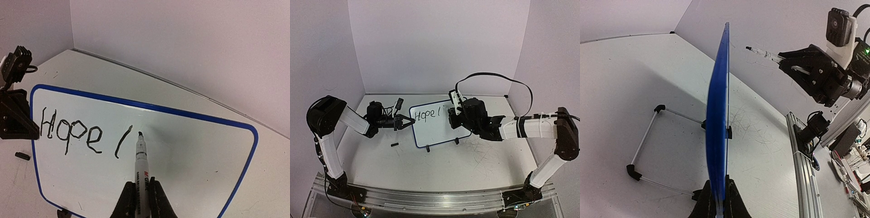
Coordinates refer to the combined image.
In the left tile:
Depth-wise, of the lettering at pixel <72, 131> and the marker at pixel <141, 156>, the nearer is the marker.
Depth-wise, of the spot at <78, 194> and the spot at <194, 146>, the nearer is the spot at <194, 146>.
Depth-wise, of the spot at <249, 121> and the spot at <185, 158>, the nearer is the spot at <185, 158>.
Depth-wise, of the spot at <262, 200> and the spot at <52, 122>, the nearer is the spot at <52, 122>.
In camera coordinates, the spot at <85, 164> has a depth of 0.191 meters.
